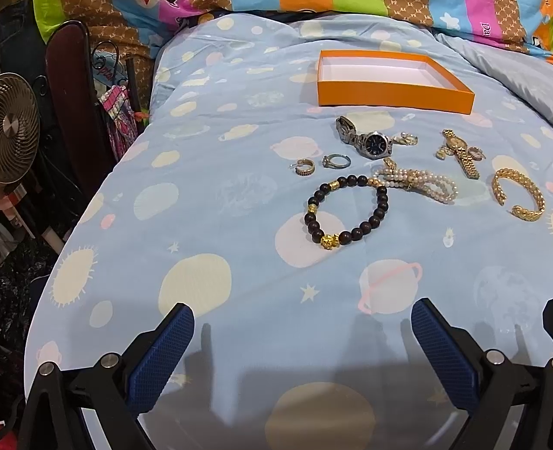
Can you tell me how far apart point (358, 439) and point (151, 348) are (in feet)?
0.33

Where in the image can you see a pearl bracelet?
[421,182]

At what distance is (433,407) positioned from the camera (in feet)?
0.30

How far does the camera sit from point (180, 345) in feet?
0.33

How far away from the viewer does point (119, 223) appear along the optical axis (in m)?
0.22

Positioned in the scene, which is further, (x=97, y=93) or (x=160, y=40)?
(x=160, y=40)

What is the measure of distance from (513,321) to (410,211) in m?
0.11

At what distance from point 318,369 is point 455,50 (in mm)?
754

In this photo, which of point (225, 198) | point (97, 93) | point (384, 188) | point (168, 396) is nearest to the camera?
point (168, 396)

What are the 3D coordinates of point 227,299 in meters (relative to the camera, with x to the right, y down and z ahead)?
(-0.030, 0.044, 0.155)

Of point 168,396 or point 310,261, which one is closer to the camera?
point 168,396

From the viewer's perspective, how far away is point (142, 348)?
0.252 ft

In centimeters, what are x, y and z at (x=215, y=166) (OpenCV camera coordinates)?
(-6.0, -5.7, 25.1)

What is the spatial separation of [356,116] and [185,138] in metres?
0.21

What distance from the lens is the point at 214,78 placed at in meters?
0.47

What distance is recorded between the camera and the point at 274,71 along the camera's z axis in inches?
17.07

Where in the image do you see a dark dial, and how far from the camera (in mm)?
(375, 145), 217 mm

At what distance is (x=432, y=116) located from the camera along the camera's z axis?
25.6 centimetres

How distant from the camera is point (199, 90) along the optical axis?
0.43 meters
